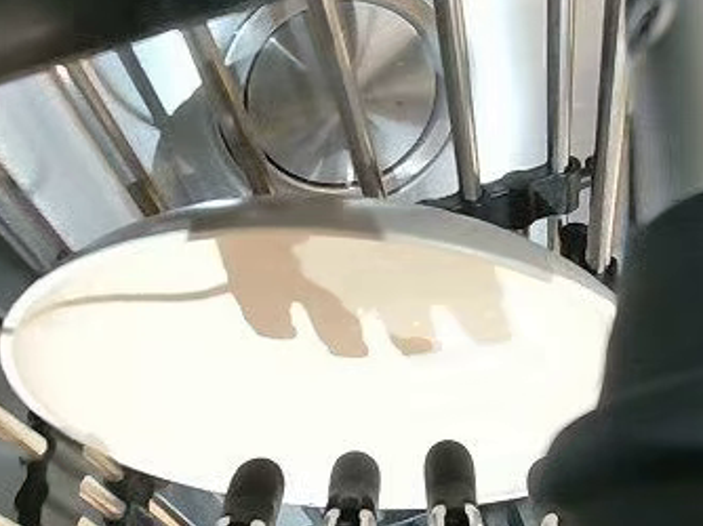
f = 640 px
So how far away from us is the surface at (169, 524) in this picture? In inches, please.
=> approximately 10.5in
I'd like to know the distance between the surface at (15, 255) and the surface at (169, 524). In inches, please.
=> approximately 5.2in
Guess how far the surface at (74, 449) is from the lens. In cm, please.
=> approximately 22.3cm
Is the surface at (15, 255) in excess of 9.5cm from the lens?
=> yes
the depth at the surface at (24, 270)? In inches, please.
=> approximately 8.1in
